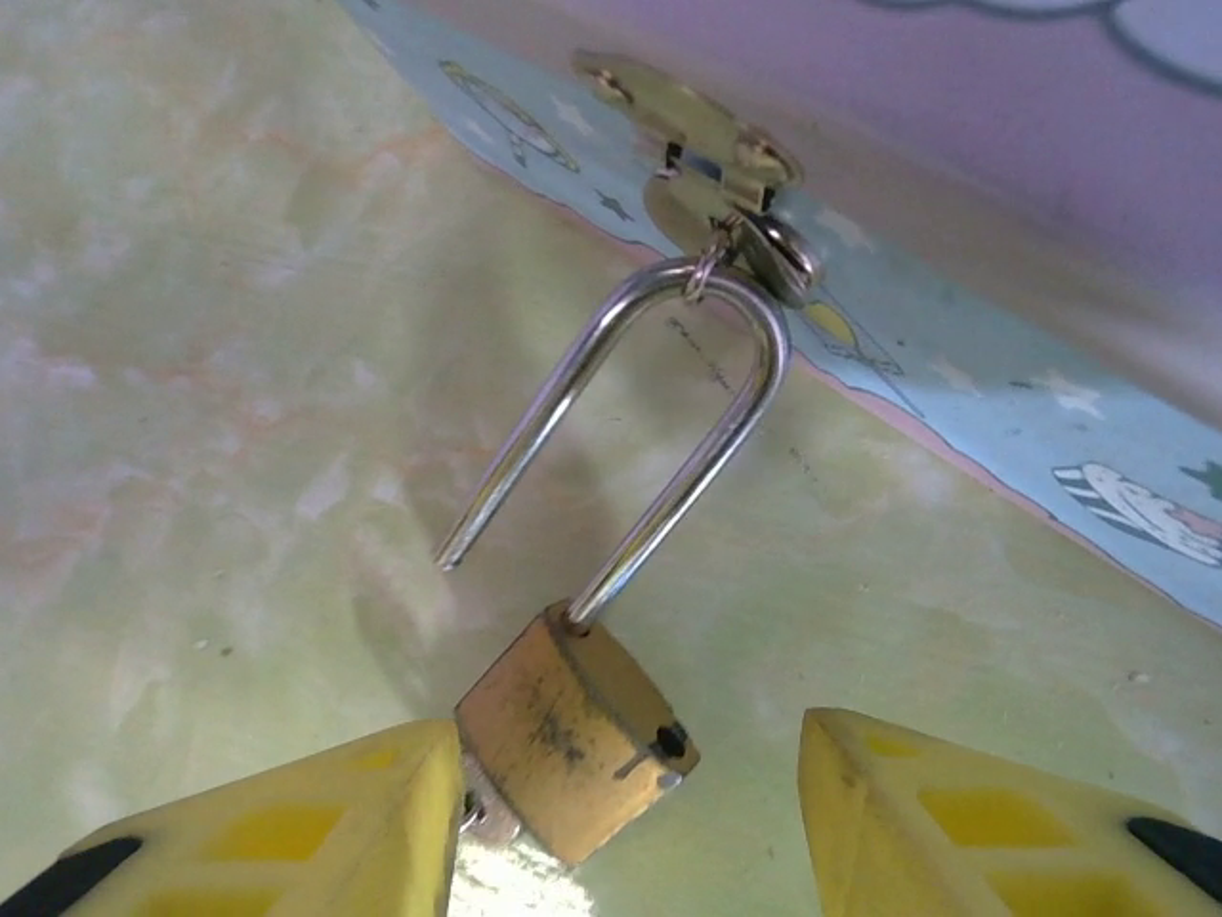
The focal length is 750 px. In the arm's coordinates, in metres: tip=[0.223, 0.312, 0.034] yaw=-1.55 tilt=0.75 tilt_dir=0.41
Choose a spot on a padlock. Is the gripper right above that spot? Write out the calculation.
Padlock: pixel (573, 736)
Where the gripper would land: (646, 744)
Gap right in the picture ~ -0.010 m
Gap up in the picture ~ 0.000 m
Picture right, in the arm's axes = (cos(yaw), sin(yaw)) = (cos(-1.55), sin(-1.55)) = (0.021, -1.000)
Picture up, in the arm's axes = (-sin(yaw), cos(yaw)) = (1.000, 0.021)
Move = gap right * picture right + gap up * picture up = -0.010 * (0.021, -1.000) + 0.000 * (1.000, 0.021) = (0.000, 0.010) m
Goal = tip + move = (0.223, 0.312) + (0.000, 0.010) = (0.223, 0.322) m
Length of the move = sqrt(0.000**2 + 0.010**2) = 0.010 m
Lined up (within 0.02 m)? 0.010 < 0.02, so yes
